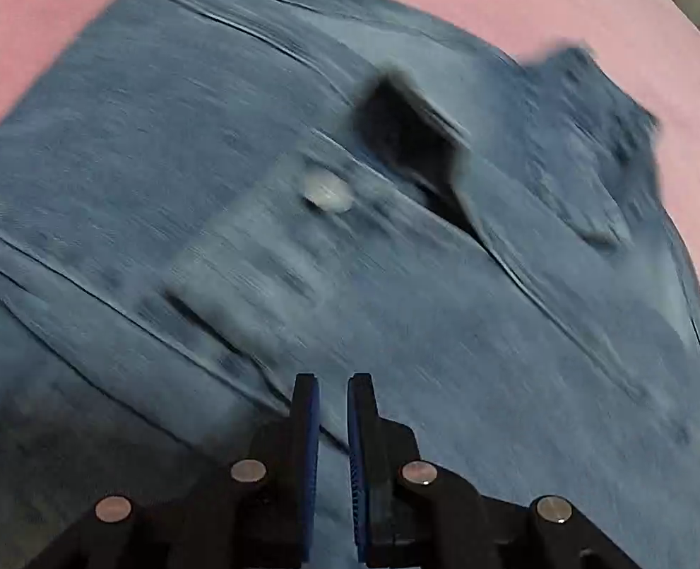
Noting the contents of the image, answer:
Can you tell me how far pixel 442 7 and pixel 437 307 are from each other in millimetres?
242

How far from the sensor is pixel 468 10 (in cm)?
29.1

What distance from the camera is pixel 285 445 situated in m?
0.089

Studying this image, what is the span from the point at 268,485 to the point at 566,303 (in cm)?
20.3

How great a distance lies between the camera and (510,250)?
0.207m

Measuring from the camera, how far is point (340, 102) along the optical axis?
0.650 ft

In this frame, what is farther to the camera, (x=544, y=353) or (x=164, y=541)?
(x=544, y=353)

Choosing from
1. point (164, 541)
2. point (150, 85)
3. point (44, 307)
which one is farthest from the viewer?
point (150, 85)

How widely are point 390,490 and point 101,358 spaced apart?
110 millimetres

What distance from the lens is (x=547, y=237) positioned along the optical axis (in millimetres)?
224

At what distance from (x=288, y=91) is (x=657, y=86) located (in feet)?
1.676

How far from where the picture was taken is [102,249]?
14.5cm

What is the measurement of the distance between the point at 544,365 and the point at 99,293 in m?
0.207

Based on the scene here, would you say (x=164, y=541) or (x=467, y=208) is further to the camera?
(x=467, y=208)

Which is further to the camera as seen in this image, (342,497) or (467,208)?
(467,208)

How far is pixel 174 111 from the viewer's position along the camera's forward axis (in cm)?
17.5

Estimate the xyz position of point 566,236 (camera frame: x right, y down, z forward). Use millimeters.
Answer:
(127, -28, 233)

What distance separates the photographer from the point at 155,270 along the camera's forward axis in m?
0.148

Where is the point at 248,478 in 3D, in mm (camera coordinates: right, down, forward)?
(-19, 37, 75)

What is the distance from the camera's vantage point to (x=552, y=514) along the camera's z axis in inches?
2.61

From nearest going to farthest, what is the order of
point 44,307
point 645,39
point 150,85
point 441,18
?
point 44,307 → point 150,85 → point 441,18 → point 645,39

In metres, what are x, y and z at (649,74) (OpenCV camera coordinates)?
(0.394, -0.268, 0.417)

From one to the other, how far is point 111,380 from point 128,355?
11 millimetres
